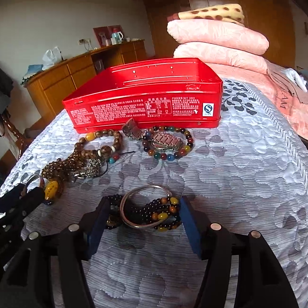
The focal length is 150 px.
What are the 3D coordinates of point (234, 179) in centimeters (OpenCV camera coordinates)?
(8.3, 2.5, 13.2)

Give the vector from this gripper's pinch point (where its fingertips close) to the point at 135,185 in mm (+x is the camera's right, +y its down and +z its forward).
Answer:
(-11, -11, 18)

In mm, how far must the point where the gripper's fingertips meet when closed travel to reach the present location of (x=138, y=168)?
45

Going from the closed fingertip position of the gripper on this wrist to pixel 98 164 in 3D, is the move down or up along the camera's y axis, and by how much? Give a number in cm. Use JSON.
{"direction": "up", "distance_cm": 3.1}

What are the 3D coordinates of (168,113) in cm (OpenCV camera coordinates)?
(1.9, -5.4, 18.9)

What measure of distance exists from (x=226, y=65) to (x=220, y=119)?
0.782m

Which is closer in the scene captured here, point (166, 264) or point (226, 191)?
point (166, 264)

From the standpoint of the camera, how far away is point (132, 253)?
0.316 ft

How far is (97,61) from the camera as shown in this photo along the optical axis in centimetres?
156.3

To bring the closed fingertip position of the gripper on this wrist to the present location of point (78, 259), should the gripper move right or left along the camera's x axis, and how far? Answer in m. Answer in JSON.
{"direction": "left", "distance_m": 0.026}

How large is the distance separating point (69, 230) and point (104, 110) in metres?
0.170

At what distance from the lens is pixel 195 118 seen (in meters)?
0.188

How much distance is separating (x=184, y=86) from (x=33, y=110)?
6.517 feet

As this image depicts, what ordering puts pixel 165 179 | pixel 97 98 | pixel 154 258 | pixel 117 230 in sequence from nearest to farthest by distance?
pixel 154 258 → pixel 117 230 → pixel 165 179 → pixel 97 98

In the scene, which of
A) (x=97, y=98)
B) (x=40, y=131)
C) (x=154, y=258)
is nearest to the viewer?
(x=154, y=258)

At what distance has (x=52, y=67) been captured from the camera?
1023mm

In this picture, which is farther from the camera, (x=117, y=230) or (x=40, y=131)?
(x=40, y=131)

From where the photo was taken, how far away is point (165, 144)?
0.571 ft

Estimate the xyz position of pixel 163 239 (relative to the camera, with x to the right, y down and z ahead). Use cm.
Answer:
(0.9, 6.9, 10.3)

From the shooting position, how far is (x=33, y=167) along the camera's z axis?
0.190 m

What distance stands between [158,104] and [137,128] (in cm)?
4.5

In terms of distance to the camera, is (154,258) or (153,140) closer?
(154,258)

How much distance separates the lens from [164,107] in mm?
184

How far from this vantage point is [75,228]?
0.066 m

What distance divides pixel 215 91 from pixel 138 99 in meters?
0.099

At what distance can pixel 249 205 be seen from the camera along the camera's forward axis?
109mm

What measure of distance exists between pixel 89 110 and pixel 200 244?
213mm
